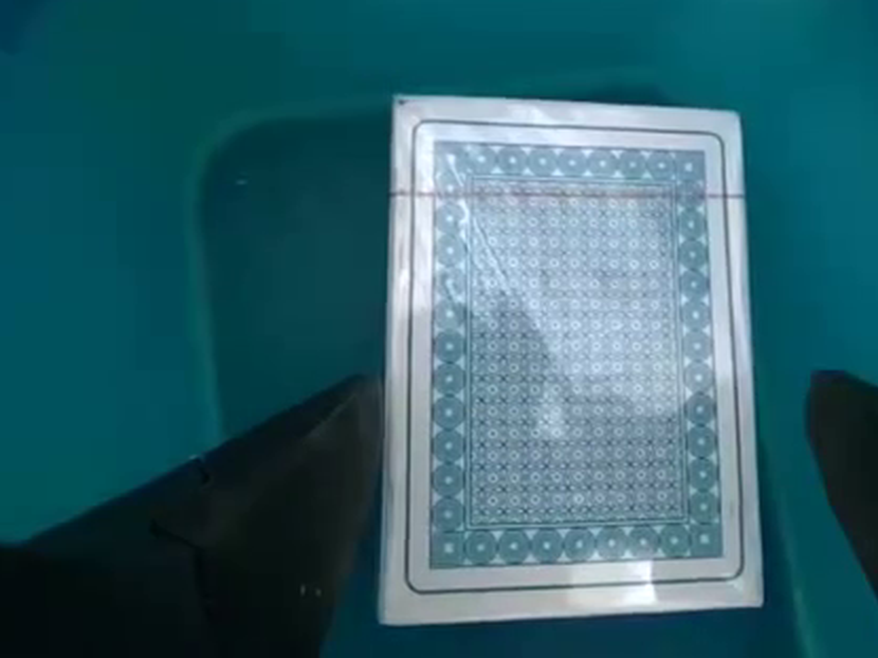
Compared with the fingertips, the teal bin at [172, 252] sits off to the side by 7.5 centimeters left.
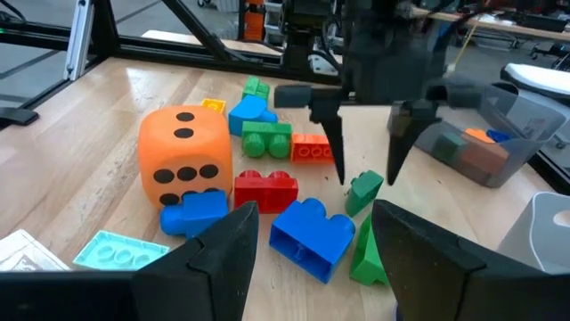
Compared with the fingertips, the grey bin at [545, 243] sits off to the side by 24.2 centimeters right.
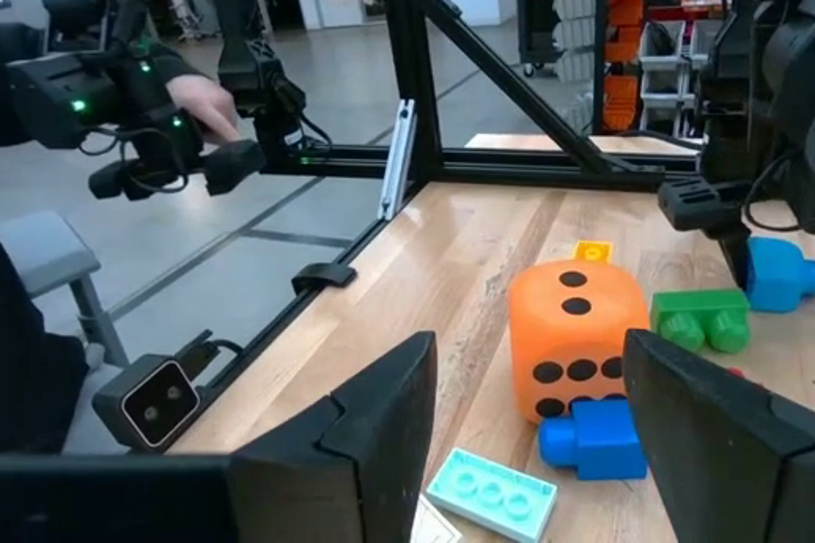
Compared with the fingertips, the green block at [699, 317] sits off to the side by 14.4 centimeters right.
